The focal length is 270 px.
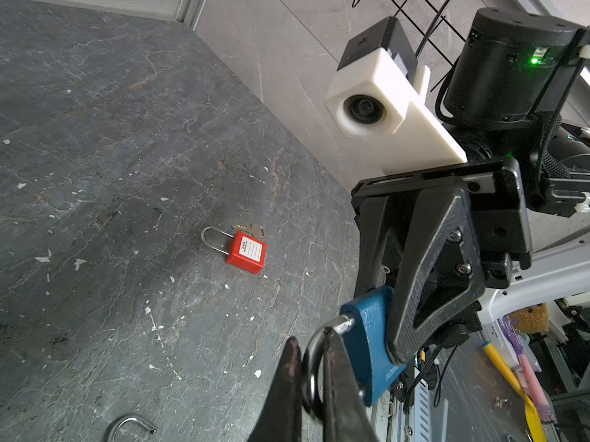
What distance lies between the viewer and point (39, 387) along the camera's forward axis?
0.702 ft

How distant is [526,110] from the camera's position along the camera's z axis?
164mm

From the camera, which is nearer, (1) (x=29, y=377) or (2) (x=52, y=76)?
(1) (x=29, y=377)

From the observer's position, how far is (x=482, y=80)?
16.1 cm

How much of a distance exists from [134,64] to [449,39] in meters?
0.581

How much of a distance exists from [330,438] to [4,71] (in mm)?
471

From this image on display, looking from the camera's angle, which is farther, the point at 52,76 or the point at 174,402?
the point at 52,76

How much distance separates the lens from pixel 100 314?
0.835 feet

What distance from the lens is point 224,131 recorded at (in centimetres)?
50.0

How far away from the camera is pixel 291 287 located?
39.7cm

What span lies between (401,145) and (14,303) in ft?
1.007

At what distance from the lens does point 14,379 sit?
0.210 metres

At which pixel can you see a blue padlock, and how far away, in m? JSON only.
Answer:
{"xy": [367, 348], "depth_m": 0.109}

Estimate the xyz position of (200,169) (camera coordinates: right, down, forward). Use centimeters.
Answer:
(-14.2, -7.4, 41.3)

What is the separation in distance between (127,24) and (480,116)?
0.609 meters

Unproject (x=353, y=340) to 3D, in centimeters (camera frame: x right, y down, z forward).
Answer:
(2.5, 4.6, 11.2)

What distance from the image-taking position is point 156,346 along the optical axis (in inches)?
10.48
